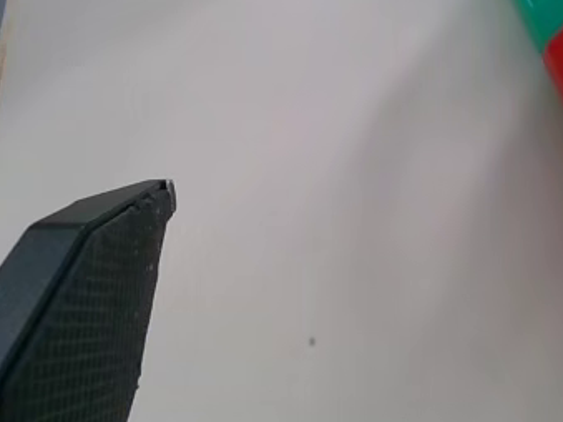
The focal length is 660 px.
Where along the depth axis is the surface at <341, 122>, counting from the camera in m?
about 0.221 meters
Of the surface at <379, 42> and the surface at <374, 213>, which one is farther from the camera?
the surface at <379, 42>
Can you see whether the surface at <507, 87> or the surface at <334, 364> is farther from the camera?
the surface at <507, 87>
